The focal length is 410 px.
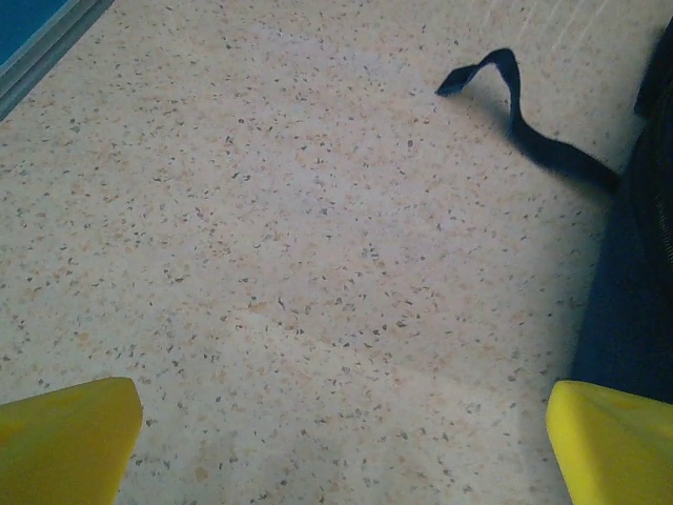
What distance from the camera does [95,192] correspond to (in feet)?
0.681

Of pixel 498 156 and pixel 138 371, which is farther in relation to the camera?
pixel 498 156

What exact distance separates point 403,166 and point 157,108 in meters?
0.146

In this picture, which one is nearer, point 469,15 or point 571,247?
point 571,247

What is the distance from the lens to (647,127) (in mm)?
233

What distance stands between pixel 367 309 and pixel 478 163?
0.112 metres

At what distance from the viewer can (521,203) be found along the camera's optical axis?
0.223 m

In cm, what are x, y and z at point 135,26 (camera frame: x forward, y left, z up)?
(26.8, 13.3, 14.9)

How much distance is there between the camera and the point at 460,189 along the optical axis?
0.224 m

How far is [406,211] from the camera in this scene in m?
0.215

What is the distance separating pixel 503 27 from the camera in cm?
29.6

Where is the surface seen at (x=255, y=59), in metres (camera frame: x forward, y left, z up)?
(0.261, 0.052, 0.123)

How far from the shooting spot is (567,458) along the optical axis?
3.38 inches

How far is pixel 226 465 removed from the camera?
155 mm

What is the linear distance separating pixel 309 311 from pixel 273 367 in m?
0.029

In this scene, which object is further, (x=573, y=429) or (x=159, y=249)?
(x=159, y=249)

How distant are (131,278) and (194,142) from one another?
84 millimetres

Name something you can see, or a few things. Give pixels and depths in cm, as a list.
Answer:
- black strap (527,137): 24.5 cm
